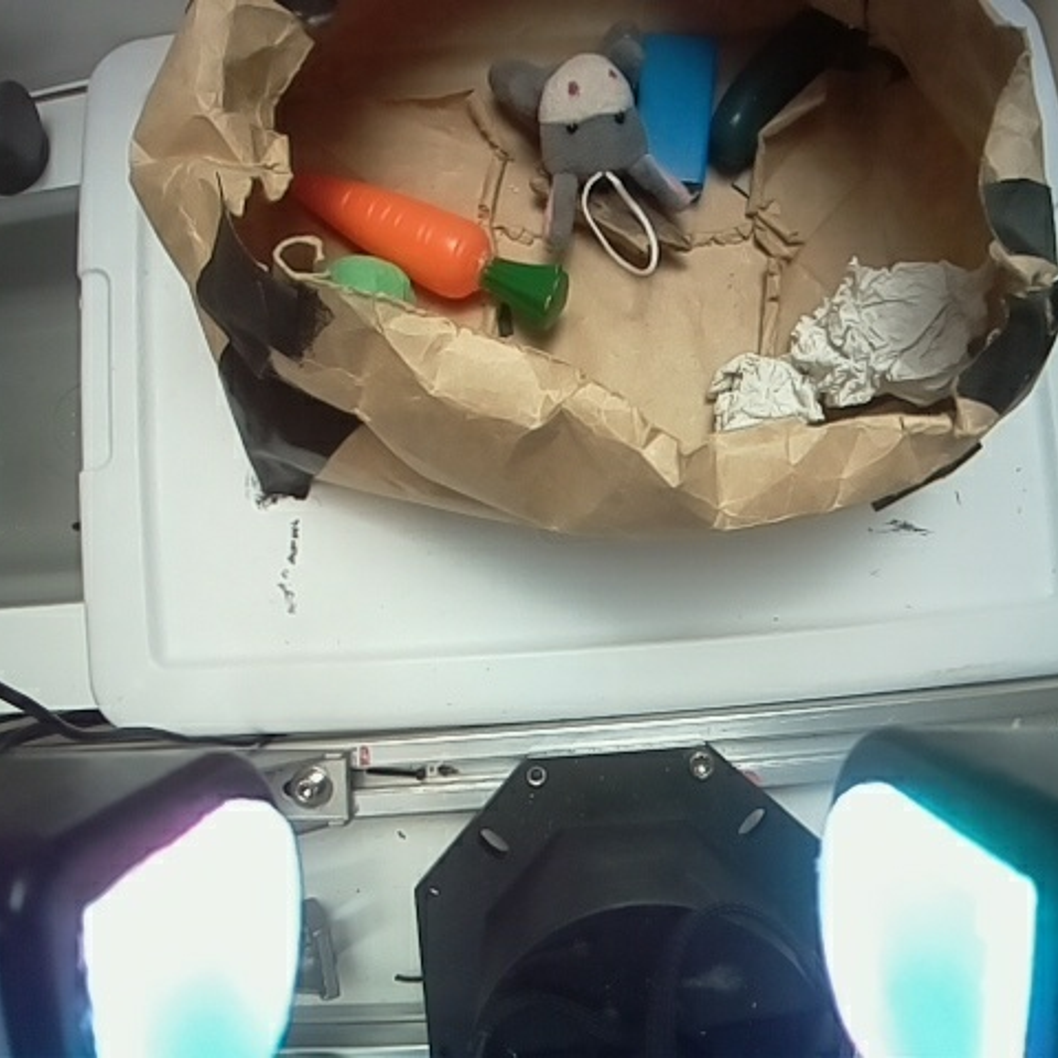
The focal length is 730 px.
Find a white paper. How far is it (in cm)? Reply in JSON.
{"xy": [761, 393], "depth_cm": 27.1}
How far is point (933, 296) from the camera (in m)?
0.250
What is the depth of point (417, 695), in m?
0.282
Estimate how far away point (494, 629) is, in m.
0.285
